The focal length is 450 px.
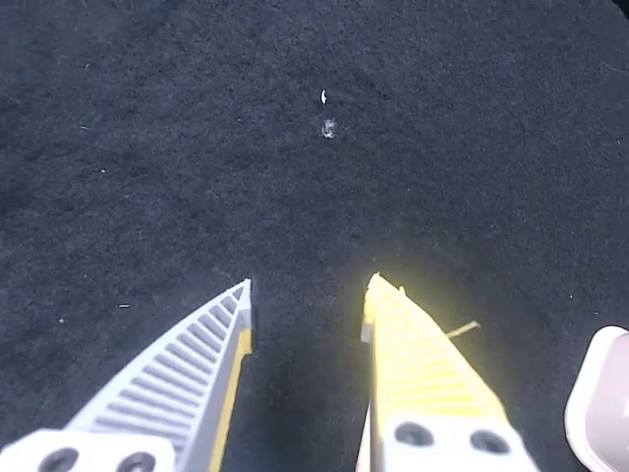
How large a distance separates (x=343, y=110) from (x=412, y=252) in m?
0.074

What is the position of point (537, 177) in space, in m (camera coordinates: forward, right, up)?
(0.242, 0.126, 0.028)

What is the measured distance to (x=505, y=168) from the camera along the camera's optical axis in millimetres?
237

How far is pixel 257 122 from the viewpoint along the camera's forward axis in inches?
7.65

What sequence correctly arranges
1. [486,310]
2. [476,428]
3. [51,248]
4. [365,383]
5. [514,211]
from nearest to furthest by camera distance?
[476,428] → [51,248] → [365,383] → [486,310] → [514,211]

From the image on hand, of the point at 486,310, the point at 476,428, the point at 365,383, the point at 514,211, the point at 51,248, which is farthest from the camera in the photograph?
the point at 514,211

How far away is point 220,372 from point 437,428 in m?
0.048

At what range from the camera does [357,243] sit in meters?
0.193

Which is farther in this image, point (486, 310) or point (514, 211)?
point (514, 211)

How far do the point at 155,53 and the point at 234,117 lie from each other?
4.1 centimetres

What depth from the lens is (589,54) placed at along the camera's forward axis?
0.295 metres

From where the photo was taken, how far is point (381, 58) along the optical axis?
0.753ft

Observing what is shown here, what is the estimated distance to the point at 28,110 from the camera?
0.533 feet

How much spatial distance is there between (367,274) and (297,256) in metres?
0.032

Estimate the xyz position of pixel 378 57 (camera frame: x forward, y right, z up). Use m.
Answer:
(0.229, 0.039, 0.088)

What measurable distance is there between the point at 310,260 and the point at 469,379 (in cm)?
9.7

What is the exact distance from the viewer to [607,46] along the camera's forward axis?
305 millimetres

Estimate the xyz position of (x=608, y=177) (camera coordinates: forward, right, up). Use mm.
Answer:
(262, 179, 31)

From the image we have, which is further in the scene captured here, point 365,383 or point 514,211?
point 514,211

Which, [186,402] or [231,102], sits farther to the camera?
[231,102]

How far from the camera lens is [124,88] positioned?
17.8 centimetres

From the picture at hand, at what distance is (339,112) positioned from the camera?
0.210 m

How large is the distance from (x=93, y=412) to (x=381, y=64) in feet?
0.663
